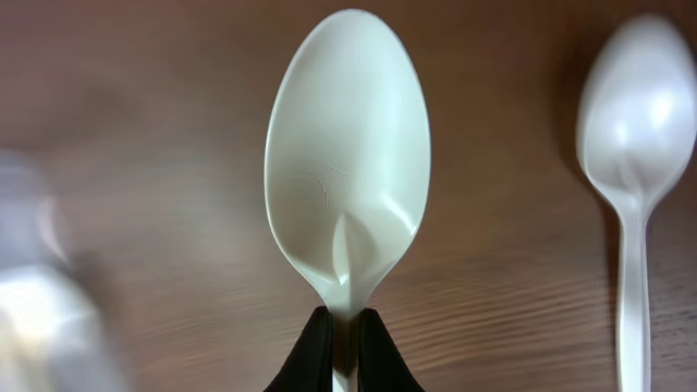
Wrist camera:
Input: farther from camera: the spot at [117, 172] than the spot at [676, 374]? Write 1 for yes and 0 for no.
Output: 1
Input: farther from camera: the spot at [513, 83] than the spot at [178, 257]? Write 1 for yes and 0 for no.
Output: 0
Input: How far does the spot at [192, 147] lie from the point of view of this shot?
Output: 18.9 cm
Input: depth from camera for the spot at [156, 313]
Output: 20.9 cm
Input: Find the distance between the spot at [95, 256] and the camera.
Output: 21.3 cm
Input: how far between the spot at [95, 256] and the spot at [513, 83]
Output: 24.8 cm
